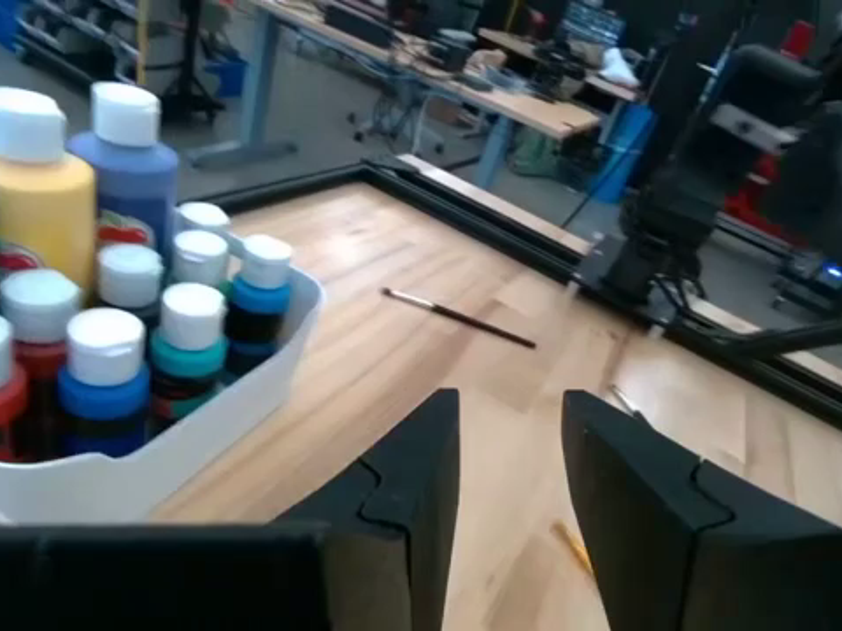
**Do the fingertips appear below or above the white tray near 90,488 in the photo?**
above

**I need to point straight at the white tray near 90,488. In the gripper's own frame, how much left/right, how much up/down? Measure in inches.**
6 in left; 3 in down

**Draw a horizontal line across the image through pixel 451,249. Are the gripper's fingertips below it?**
yes

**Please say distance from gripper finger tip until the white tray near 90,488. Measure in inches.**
about 8 in

